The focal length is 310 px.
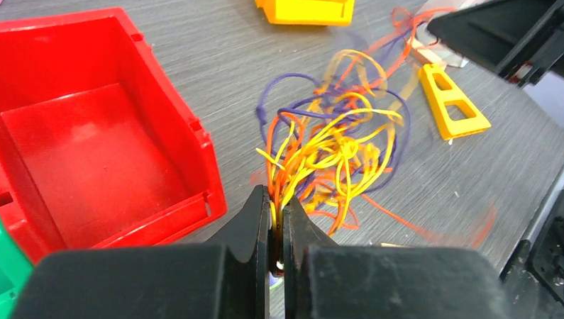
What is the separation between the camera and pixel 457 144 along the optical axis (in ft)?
1.43

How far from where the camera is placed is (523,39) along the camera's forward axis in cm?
22.6

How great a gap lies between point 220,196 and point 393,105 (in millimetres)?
297

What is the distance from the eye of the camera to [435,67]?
479mm

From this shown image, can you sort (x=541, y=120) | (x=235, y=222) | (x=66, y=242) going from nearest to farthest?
(x=235, y=222)
(x=66, y=242)
(x=541, y=120)

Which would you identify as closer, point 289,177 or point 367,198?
point 289,177

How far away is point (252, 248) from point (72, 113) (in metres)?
0.27

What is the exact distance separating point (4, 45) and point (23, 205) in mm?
120

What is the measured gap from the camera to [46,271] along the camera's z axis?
3.2 centimetres

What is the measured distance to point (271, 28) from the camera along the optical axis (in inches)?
16.28

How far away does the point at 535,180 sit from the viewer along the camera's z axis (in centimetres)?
46.2

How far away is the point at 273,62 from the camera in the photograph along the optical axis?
1.265ft

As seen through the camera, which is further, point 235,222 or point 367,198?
point 367,198

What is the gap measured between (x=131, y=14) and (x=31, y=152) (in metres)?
0.19

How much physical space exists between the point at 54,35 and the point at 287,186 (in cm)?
21.7

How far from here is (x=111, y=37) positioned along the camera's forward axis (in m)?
0.25

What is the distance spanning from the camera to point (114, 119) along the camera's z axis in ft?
0.92

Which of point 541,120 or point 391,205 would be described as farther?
point 541,120

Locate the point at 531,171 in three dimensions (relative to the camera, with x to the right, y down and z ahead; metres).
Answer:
(0.389, 0.019, 0.468)

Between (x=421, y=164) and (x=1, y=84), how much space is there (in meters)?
0.43

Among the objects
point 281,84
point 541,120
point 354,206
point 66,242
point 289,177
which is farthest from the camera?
point 541,120

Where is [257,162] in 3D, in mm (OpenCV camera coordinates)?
(-25, 3, 312)

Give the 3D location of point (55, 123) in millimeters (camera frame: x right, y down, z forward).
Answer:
(-193, -30, 260)
